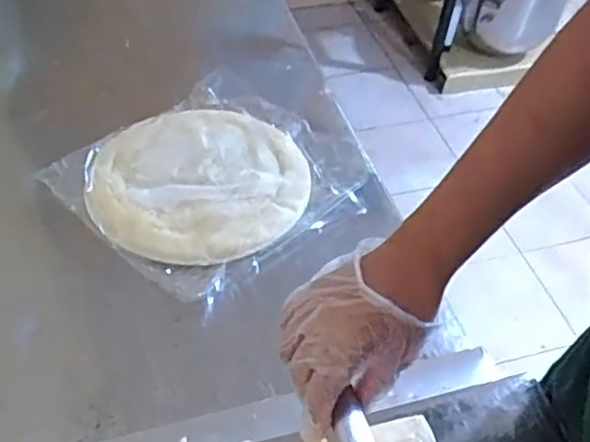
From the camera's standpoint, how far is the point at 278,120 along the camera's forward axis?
893mm

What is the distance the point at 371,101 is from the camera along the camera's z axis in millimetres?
2216

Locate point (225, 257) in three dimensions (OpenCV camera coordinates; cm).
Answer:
(-8.3, 4.4, 71.5)

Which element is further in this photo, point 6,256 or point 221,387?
point 6,256

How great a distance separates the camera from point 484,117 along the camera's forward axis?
219.9 centimetres

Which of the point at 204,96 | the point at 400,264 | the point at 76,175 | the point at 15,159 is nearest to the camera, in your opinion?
the point at 400,264

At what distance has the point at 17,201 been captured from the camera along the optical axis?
0.98 m

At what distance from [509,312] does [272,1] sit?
3.332ft

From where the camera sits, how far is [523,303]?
169.8cm

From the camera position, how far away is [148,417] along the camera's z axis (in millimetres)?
576

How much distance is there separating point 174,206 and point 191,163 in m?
0.08

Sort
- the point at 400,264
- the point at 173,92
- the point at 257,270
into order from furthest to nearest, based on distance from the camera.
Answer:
the point at 173,92 → the point at 257,270 → the point at 400,264

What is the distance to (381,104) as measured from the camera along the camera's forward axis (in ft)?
7.20

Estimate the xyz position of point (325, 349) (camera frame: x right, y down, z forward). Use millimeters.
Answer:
(20, 86, 402)

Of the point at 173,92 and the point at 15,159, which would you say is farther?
the point at 173,92

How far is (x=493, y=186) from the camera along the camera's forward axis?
43.3cm

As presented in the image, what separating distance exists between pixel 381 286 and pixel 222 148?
0.45m

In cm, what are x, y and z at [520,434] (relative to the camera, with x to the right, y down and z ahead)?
(20.2, 19.2, 53.6)

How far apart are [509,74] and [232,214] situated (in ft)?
5.96

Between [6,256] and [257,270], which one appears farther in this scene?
[6,256]

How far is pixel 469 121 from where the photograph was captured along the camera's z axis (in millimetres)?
2172

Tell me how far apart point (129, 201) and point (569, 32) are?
513 mm

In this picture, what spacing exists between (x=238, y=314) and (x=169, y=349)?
3.52 inches
